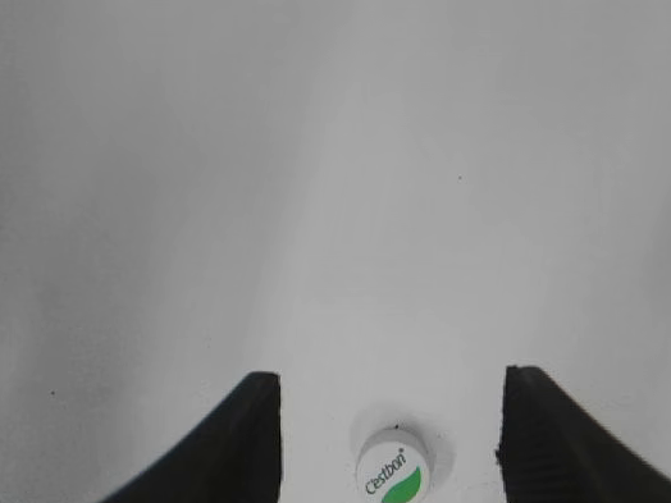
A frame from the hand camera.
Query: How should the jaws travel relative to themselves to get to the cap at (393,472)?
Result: 2 mm to the right / 102 mm down / 100 mm forward
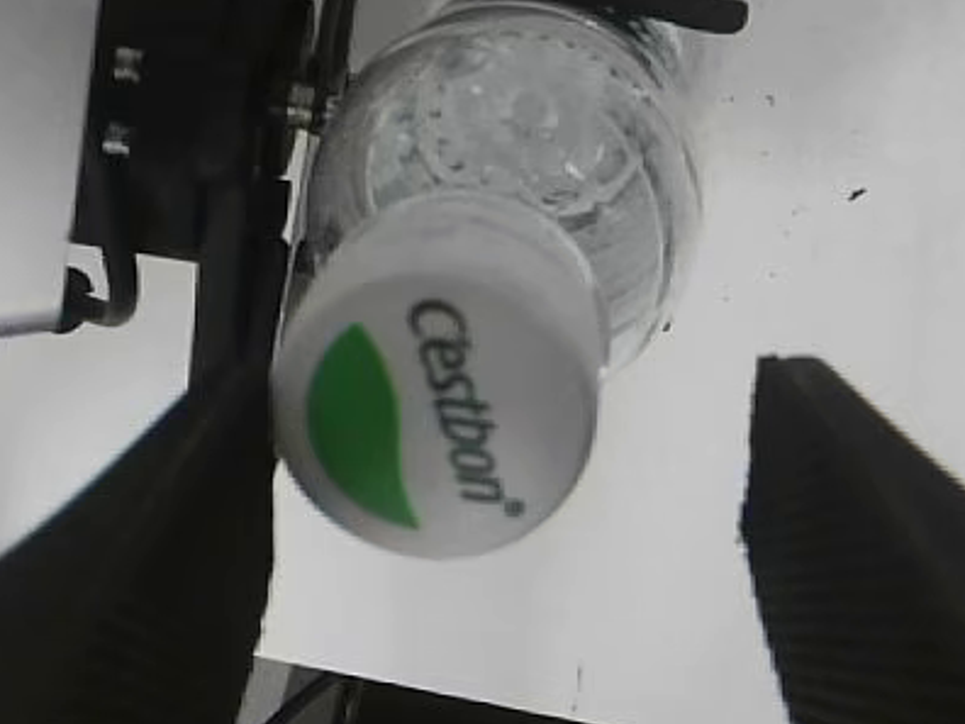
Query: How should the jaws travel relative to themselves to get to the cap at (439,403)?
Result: 7 mm to the left / 9 mm up / 5 mm back
